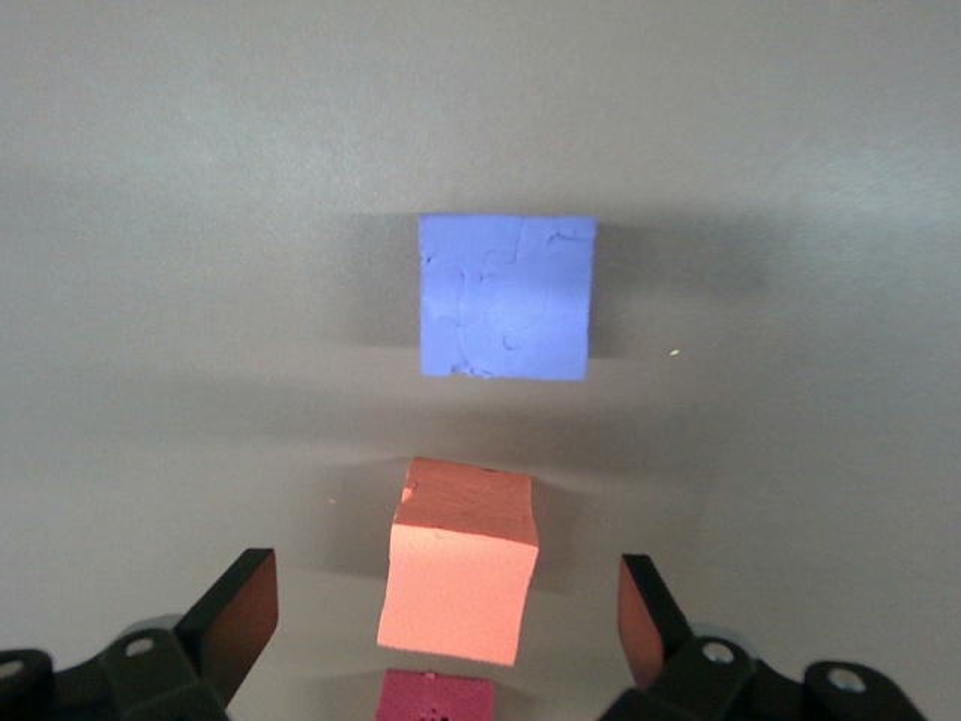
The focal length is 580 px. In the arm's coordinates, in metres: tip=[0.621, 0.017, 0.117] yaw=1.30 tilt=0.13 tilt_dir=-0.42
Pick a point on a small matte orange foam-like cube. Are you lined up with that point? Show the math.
Small matte orange foam-like cube: pixel (461, 533)
Going straight down, the gripper lands at: (468, 438)
Error right in the picture ≈ -0.001 m
Error up in the picture ≈ -0.020 m
Picture right, in the arm's axes = (cos(yaw), sin(yaw)) = (cos(1.30), sin(1.30)) = (0.267, 0.964)
Picture up, in the arm's axes = (-sin(yaw), cos(yaw)) = (-0.964, 0.267)
Move = error right × picture right + error up × picture up = -0.001 × (0.267, 0.964) + (-0.020) × (-0.964, 0.267) = (0.019, -0.006) m
Target = tip + move = (0.621, 0.017) + (0.019, -0.006) = (0.640, 0.011) m
Length of the move = √(0.019² + (-0.006)²) = 0.01992 m
Lined up (within 0.02 m)? 0.01992 < 0.02, so yes
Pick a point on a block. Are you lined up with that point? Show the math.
Block: pixel (505, 278)
Going straight down, the gripper lands at: (468, 438)
Error right in the picture ≈ 0.018 m
Error up in the picture ≈ 0.082 m
Picture right, in the arm's axes = (cos(yaw), sin(yaw)) = (cos(1.30), sin(1.30)) = (0.267, 0.964)
Picture up, in the arm's axes = (-sin(yaw), cos(yaw)) = (-0.964, 0.267)
Move = error right × picture right + error up × picture up = 0.018 × (0.267, 0.964) + 0.082 × (-0.964, 0.267) = (-0.074, 0.039) m
Target = tip + move = (0.621, 0.017) + (-0.074, 0.039) = (0.547, 0.056) m
Length of the move = √((-0.074)² + 0.039²) = 0.084 m
Lined up (within 0.02 m)? 0.084 ≥ 0.02, so no
